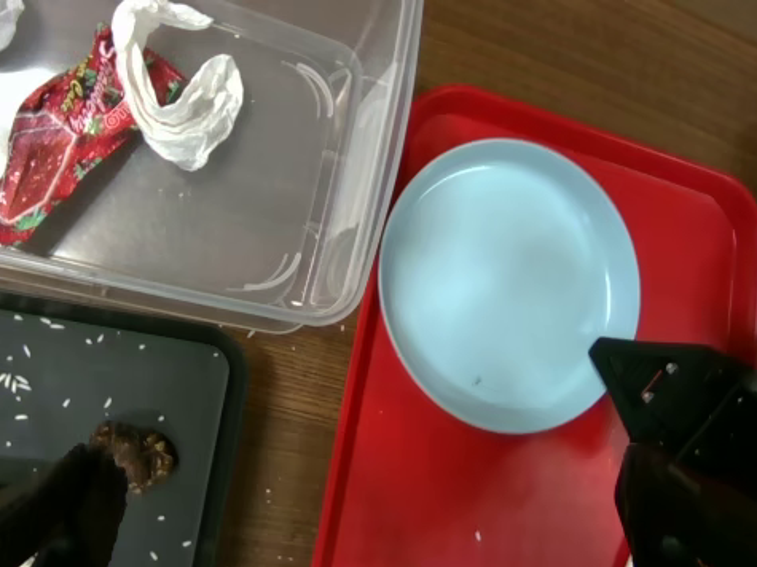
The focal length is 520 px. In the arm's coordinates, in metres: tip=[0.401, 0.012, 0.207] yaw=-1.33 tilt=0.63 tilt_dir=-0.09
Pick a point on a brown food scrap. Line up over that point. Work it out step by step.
Brown food scrap: at (141, 451)
Spot straight below the gripper: (281, 394)
Error right in the picture ≈ -0.072 m
Error up in the picture ≈ -0.028 m
Picture right, in the arm's axes = (cos(yaw), sin(yaw)) = (cos(-1.33), sin(-1.33)) = (0.238, -0.971)
Picture up, in the arm's axes = (-sin(yaw), cos(yaw)) = (0.971, 0.238)
Move = error right × picture right + error up × picture up = -0.072 × (0.238, -0.971) + (-0.028) × (0.971, 0.238) = (-0.044, 0.063) m
New position = tip + move = (0.401, 0.012) + (-0.044, 0.063) = (0.357, 0.075) m
Distance to move = √((-0.044)² + 0.063²) = 0.077 m
Lined up to begin with (within 0.02 m)? 0.077 ≥ 0.02, so no
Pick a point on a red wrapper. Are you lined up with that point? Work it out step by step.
Red wrapper: at (74, 125)
Spot straight below the gripper: (281, 394)
Error right in the picture ≈ -0.115 m
Error up in the picture ≈ 0.143 m
Picture right, in the arm's axes = (cos(yaw), sin(yaw)) = (cos(-1.33), sin(-1.33)) = (0.238, -0.971)
Picture up, in the arm's axes = (-sin(yaw), cos(yaw)) = (0.971, 0.238)
Move = error right × picture right + error up × picture up = -0.115 × (0.238, -0.971) + 0.143 × (0.971, 0.238) = (0.111, 0.146) m
New position = tip + move = (0.401, 0.012) + (0.111, 0.146) = (0.512, 0.158) m
Distance to move = √(0.111² + 0.146²) = 0.183 m
Lined up (within 0.02 m)? 0.183 ≥ 0.02, so no
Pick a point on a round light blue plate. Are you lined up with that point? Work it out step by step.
Round light blue plate: at (509, 269)
Spot straight below the gripper: (281, 394)
Error right in the picture ≈ 0.148 m
Error up in the picture ≈ 0.081 m
Picture right, in the arm's axes = (cos(yaw), sin(yaw)) = (cos(-1.33), sin(-1.33)) = (0.238, -0.971)
Picture up, in the arm's axes = (-sin(yaw), cos(yaw)) = (0.971, 0.238)
Move = error right × picture right + error up × picture up = 0.148 × (0.238, -0.971) + 0.081 × (0.971, 0.238) = (0.114, -0.124) m
New position = tip + move = (0.401, 0.012) + (0.114, -0.124) = (0.515, -0.112) m
Distance to move = √(0.114² + (-0.124)²) = 0.168 m
Lined up (within 0.02 m)? 0.168 ≥ 0.02, so no
